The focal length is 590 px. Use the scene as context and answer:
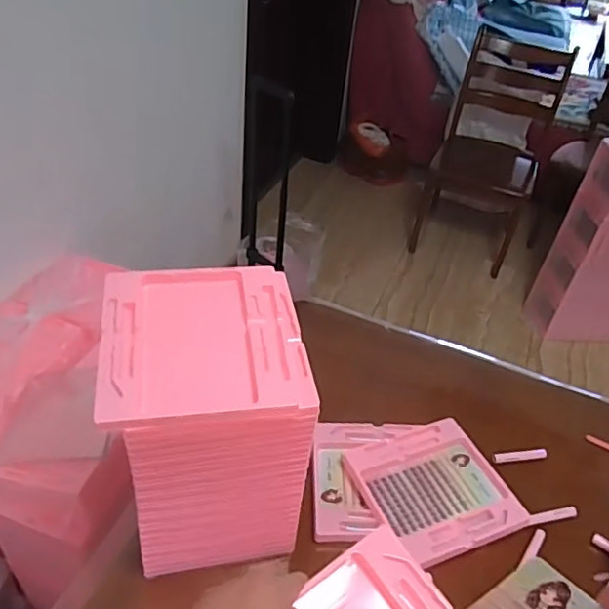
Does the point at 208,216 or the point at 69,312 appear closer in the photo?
the point at 69,312

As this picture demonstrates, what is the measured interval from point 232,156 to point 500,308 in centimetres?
133.6

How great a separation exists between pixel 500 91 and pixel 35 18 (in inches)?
83.16

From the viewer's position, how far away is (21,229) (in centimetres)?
128.1

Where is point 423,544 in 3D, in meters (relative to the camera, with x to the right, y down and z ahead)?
(0.154, 0.310, 0.759)

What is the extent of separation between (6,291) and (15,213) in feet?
0.575

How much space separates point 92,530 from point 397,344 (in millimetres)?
626

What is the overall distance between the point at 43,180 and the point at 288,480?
0.962m

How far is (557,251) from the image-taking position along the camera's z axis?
2.344 meters

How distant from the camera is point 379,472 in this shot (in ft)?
2.779

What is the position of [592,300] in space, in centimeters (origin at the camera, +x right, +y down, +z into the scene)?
(114.3, -1.7, 232.1)

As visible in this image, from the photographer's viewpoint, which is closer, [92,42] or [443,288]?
[92,42]

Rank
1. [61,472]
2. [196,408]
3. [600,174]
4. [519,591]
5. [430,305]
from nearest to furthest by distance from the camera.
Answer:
1. [519,591]
2. [196,408]
3. [61,472]
4. [600,174]
5. [430,305]

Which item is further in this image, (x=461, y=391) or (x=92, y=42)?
(x=92, y=42)

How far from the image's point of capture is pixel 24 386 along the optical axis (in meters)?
1.112

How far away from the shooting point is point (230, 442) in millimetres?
607

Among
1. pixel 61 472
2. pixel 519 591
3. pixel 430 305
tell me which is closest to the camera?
pixel 519 591

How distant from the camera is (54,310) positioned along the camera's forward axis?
1.260 metres

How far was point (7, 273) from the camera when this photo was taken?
1272 millimetres

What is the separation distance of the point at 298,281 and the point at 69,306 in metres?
1.053

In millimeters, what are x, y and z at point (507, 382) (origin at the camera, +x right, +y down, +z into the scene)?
(369, 141, 1061)

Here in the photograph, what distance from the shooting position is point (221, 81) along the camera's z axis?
74.76 inches

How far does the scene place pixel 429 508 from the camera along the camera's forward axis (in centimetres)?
81.2
